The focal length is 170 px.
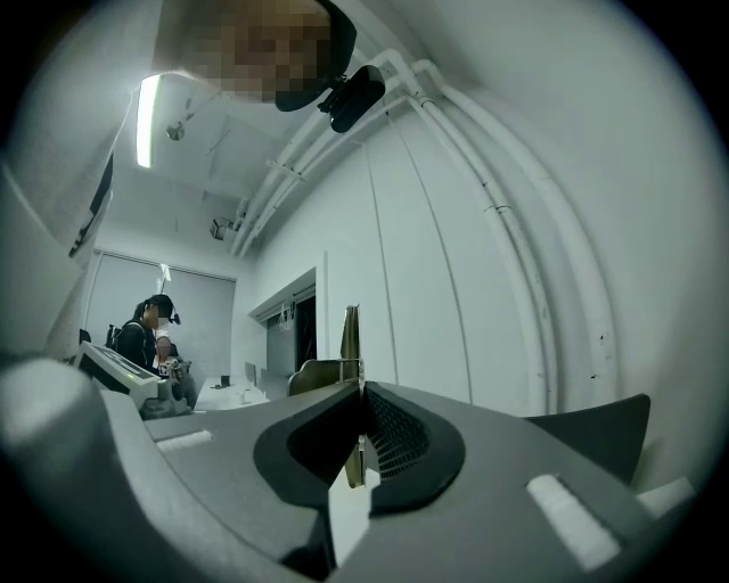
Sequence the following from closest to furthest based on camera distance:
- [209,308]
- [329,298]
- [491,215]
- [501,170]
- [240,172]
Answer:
[491,215]
[501,170]
[329,298]
[240,172]
[209,308]

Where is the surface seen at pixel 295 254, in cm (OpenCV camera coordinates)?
(-66.1, -34.8, 153.8)

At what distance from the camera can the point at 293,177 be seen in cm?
135.5

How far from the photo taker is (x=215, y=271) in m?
2.185

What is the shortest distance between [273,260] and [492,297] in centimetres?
218.1

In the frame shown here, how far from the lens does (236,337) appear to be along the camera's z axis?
7.234 ft

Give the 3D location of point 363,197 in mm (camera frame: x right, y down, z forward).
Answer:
(-11, -607, 1031)

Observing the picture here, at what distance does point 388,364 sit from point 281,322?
1.694m

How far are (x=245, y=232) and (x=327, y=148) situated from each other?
1.622 m

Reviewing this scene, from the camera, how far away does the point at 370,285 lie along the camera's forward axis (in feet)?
2.847

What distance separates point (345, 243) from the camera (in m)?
1.061

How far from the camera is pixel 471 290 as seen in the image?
1.813 ft

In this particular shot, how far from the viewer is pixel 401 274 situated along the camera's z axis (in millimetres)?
761

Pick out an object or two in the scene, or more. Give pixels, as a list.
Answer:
- person [147,330]

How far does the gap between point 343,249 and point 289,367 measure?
153.1 cm

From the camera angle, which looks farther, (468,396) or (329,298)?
(329,298)

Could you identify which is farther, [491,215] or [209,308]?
[209,308]

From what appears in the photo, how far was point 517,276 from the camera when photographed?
0.386 m
